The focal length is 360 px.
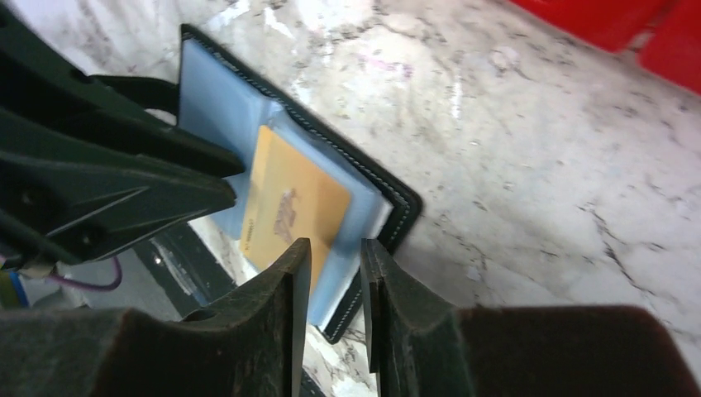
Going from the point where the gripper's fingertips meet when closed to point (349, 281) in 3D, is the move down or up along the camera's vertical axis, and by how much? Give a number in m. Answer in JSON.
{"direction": "down", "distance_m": 0.019}

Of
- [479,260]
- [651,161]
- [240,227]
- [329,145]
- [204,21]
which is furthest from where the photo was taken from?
[240,227]

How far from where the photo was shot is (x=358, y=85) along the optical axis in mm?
136

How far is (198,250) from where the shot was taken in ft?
0.906

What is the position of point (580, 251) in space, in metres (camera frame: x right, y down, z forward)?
(0.068, 0.015, 0.106)

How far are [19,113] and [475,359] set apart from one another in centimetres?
20.6

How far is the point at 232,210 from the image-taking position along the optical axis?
8.13 inches

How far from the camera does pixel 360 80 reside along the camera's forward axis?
13.5 cm

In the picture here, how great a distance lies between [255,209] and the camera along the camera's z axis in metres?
0.184

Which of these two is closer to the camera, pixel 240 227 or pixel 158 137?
pixel 158 137

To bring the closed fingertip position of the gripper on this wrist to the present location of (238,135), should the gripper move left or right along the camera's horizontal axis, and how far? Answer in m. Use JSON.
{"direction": "left", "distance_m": 0.051}

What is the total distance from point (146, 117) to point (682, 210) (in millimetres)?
198

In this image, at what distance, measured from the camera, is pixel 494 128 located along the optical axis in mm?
110

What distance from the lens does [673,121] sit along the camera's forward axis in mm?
84

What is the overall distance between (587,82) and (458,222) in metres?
0.058

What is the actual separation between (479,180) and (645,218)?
0.045 meters

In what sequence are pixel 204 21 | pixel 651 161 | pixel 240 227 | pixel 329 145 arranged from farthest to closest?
pixel 240 227, pixel 204 21, pixel 329 145, pixel 651 161

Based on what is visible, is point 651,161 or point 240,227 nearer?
point 651,161

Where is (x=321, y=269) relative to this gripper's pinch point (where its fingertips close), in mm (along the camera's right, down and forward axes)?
(-8, 14, 20)

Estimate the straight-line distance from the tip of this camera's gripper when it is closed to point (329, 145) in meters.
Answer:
0.042

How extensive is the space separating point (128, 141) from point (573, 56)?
0.586 feet

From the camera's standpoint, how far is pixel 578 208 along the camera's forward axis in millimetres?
103

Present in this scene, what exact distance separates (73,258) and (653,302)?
22.4 centimetres

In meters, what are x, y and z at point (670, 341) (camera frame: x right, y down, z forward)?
(0.029, 0.013, 0.032)

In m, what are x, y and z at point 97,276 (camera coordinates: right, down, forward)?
(-0.358, 0.106, 0.497)

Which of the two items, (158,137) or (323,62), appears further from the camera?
(158,137)

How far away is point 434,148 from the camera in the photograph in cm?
12.5
